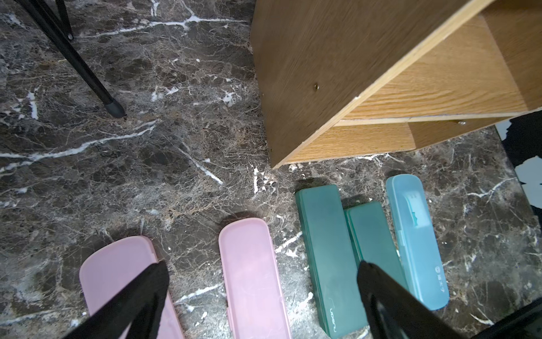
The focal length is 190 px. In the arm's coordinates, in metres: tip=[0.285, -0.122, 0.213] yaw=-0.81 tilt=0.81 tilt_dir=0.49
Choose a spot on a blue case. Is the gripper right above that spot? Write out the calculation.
Blue case: pixel (415, 232)
Going straight down, the gripper lands at: (231, 244)
Error right in the image ≈ 0.325 m
Error up in the image ≈ 0.011 m
Image right, in the arm's axes = (cos(yaw), sin(yaw)) = (cos(-0.81), sin(-0.81)) = (0.689, -0.724)
Image up, in the arm's axes = (-sin(yaw), cos(yaw)) = (0.724, 0.689)
Move = error right · image right + error up · image up = 0.325 · (0.689, -0.724) + 0.011 · (0.724, 0.689) = (0.232, -0.228) m
New position = tip + move = (0.285, -0.122) + (0.232, -0.228) = (0.517, -0.350) m
Distance to move = √(0.232² + (-0.228)²) = 0.325 m
Lined up (within 0.02 m)? 0.325 ≥ 0.02, so no
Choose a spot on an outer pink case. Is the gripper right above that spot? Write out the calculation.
Outer pink case: pixel (257, 307)
Going straight down, the gripper lands at: (231, 244)
Error right in the image ≈ 0.037 m
Error up in the image ≈ -0.075 m
Image right, in the arm's axes = (cos(yaw), sin(yaw)) = (cos(-0.81), sin(-0.81)) = (0.689, -0.724)
Image up, in the arm's axes = (-sin(yaw), cos(yaw)) = (0.724, 0.689)
Move = error right · image right + error up · image up = 0.037 · (0.689, -0.724) + (-0.075) · (0.724, 0.689) = (-0.029, -0.078) m
New position = tip + move = (0.285, -0.122) + (-0.029, -0.078) = (0.256, -0.200) m
Distance to move = √((-0.029)² + (-0.078)²) = 0.083 m
Lined up (within 0.02 m)? 0.083 ≥ 0.02, so no
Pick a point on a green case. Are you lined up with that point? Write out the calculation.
Green case: pixel (332, 262)
Going straight down, the gripper lands at: (231, 244)
Error right in the image ≈ 0.148 m
Error up in the image ≈ -0.027 m
Image right, in the arm's axes = (cos(yaw), sin(yaw)) = (cos(-0.81), sin(-0.81)) = (0.689, -0.724)
Image up, in the arm's axes = (-sin(yaw), cos(yaw)) = (0.724, 0.689)
Move = error right · image right + error up · image up = 0.148 · (0.689, -0.724) + (-0.027) · (0.724, 0.689) = (0.082, -0.126) m
New position = tip + move = (0.285, -0.122) + (0.082, -0.126) = (0.367, -0.248) m
Distance to move = √(0.082² + (-0.126)²) = 0.150 m
Lined up (within 0.02 m)? 0.150 ≥ 0.02, so no
